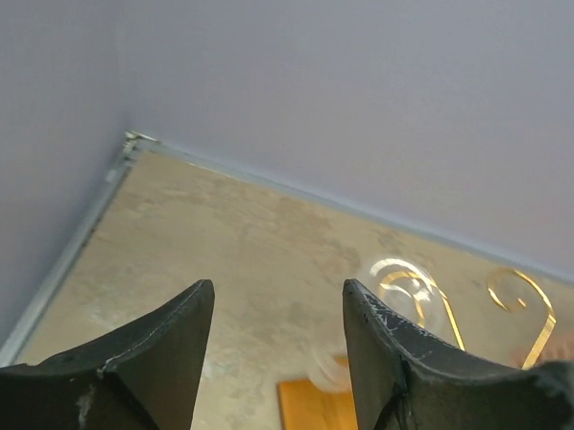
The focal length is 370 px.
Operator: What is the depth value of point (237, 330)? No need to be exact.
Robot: 554mm
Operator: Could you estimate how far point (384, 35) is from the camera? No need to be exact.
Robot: 511mm
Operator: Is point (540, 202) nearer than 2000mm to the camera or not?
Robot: Yes
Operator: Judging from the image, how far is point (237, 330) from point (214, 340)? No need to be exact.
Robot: 37mm
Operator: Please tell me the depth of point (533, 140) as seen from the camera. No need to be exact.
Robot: 594mm
